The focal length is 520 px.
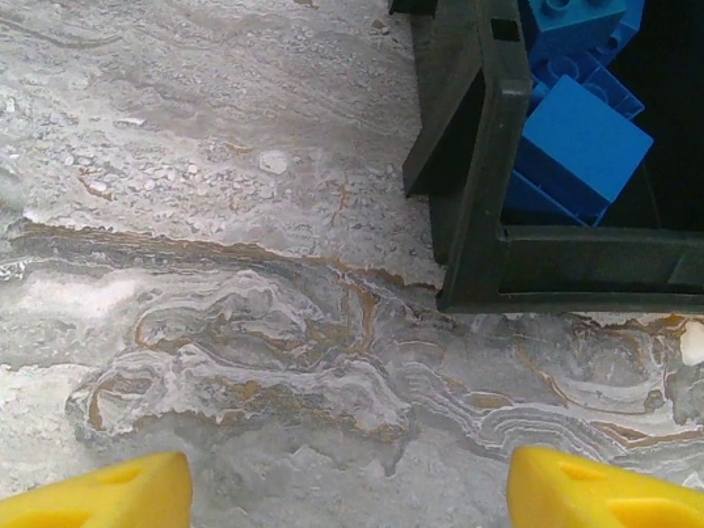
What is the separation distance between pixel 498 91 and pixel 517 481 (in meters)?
0.087

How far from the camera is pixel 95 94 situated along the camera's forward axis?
0.620 feet

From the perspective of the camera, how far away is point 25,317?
0.156 metres

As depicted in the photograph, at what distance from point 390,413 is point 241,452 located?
4.9 cm

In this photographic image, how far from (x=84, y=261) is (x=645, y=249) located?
0.177 metres

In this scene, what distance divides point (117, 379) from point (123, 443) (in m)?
0.019

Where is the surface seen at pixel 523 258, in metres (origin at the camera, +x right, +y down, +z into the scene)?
(0.050, -0.001, 0.152)

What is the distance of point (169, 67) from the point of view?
0.655ft

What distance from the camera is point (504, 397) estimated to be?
0.177 metres

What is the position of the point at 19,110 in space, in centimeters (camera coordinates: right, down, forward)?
(-11.9, -5.5, 18.1)

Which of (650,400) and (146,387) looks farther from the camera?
(650,400)

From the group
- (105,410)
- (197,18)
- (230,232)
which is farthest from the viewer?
(197,18)

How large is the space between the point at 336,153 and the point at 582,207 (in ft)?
0.297

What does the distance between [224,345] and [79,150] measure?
0.288ft

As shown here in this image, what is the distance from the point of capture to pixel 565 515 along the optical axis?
0.069 meters

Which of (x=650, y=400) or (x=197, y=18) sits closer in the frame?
(x=650, y=400)

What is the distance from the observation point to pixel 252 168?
0.191m

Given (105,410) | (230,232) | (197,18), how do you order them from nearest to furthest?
(105,410) < (230,232) < (197,18)

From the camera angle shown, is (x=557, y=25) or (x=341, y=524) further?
(x=557, y=25)

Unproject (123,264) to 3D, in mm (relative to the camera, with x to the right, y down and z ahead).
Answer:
(-75, 0, 168)

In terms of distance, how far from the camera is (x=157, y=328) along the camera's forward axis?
0.162 m

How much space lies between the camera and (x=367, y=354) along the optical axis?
0.173 meters

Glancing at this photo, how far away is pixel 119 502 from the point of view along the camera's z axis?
0.068 m
